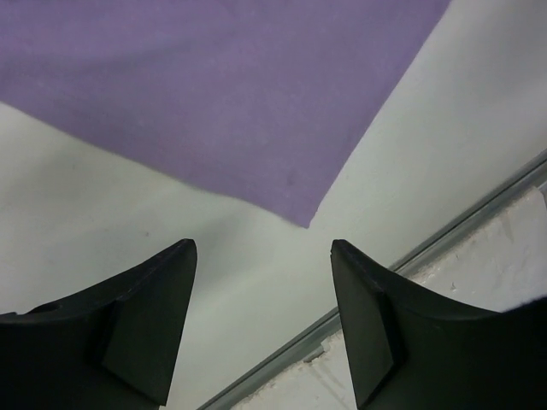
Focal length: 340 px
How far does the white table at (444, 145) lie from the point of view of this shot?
274 mm
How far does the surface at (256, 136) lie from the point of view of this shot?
223 mm
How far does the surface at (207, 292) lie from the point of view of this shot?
258 mm
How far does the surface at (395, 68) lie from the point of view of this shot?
235 mm
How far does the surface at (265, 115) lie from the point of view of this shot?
219 mm
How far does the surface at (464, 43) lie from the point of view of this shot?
245 mm
